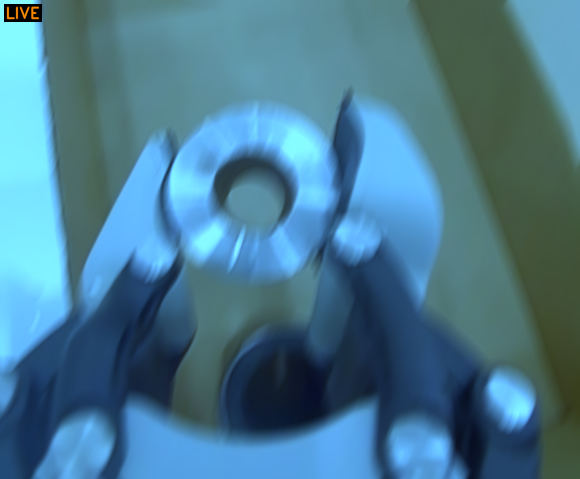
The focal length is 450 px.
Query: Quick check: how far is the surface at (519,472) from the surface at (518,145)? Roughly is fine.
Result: It's about 18 cm.
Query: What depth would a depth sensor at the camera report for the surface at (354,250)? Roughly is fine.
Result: Roughly 9 cm from the viewpoint.
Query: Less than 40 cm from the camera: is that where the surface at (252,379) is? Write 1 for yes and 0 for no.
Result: 1
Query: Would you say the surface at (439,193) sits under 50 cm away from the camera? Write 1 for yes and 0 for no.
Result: 1
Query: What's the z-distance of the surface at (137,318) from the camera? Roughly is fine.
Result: It's roughly 8 cm from the lens.
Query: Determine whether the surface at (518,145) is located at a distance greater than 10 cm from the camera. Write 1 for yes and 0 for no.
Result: 1
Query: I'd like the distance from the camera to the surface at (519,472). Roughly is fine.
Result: About 7 cm from the camera.
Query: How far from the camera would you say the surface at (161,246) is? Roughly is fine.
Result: Somewhere near 9 cm.
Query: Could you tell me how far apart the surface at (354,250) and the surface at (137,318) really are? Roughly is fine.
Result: Straight line: 4 cm.
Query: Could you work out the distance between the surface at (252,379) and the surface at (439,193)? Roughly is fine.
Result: Somewhere around 14 cm.
